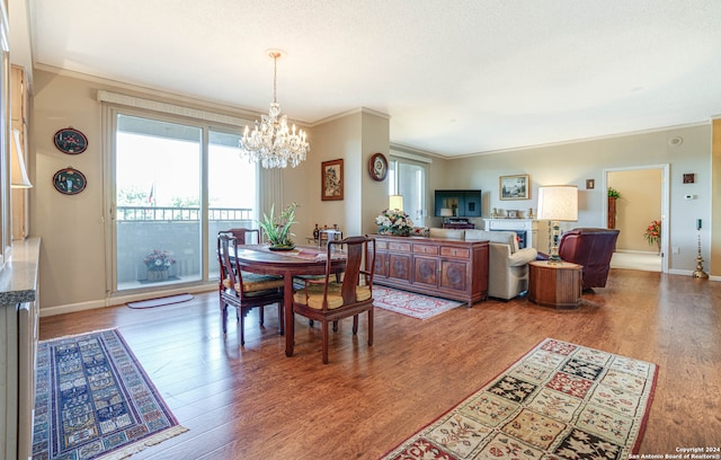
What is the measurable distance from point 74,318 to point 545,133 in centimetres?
806

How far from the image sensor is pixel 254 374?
239 cm

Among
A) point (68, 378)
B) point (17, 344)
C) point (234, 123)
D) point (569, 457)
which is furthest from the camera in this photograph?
point (234, 123)

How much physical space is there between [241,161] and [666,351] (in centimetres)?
551

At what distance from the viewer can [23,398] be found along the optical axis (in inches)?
45.6

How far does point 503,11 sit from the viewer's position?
270 cm

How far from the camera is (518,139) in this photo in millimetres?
7363

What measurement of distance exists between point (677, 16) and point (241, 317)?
435 cm

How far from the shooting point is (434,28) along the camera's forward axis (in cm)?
296

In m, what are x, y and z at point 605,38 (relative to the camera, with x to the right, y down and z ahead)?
(2.26, -1.76, 3.12)

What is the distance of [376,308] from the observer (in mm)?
4074

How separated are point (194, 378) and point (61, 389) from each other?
0.78m

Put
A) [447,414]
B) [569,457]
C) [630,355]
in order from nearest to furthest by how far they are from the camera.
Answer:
[569,457], [447,414], [630,355]

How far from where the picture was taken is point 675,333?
10.6 ft

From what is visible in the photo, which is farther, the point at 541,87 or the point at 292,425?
the point at 541,87

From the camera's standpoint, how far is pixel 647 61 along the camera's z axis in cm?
358

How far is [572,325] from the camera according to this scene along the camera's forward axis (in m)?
3.48

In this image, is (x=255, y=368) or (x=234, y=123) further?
(x=234, y=123)

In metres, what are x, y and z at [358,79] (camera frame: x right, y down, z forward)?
(-0.02, -1.82, 4.09)

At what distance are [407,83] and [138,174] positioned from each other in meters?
3.67

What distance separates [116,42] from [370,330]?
11.8 ft

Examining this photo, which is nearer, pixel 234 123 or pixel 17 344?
pixel 17 344

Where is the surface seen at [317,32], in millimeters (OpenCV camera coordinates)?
(-387, -1764, 3018)
